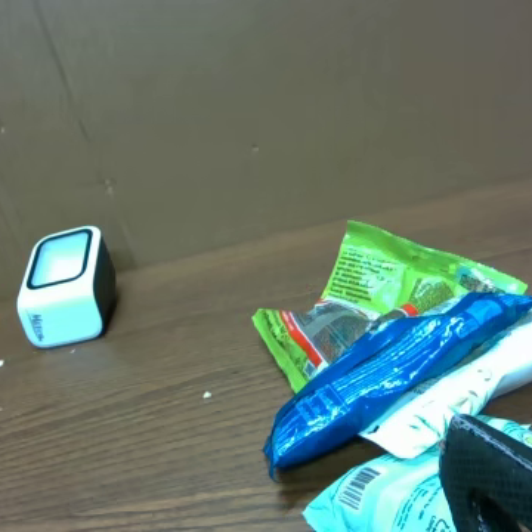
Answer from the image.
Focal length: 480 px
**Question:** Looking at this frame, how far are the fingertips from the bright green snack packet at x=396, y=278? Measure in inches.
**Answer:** 12.9 in.

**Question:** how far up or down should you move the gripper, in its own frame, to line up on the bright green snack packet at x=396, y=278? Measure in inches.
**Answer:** Down: 3.9 in.

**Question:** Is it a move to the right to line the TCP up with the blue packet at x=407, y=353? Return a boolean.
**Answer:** True

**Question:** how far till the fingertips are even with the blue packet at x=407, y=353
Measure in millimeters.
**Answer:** 168 mm.

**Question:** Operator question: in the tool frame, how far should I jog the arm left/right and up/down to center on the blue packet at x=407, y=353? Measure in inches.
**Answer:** Right: 4.7 in, then down: 3.8 in.

